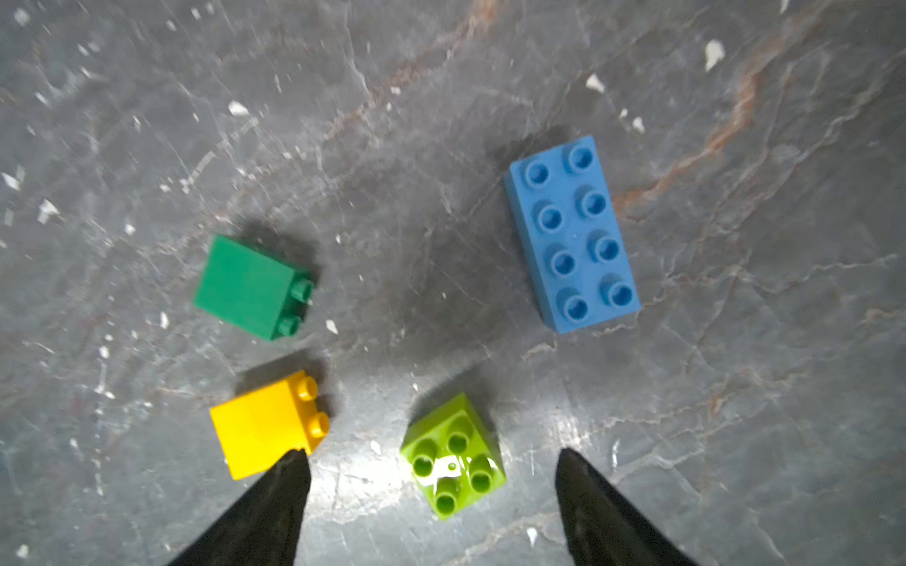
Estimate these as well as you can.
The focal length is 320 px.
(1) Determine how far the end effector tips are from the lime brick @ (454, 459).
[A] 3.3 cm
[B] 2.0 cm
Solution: A
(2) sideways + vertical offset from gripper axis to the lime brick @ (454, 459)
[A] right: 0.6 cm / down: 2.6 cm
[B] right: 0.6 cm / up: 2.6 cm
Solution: A
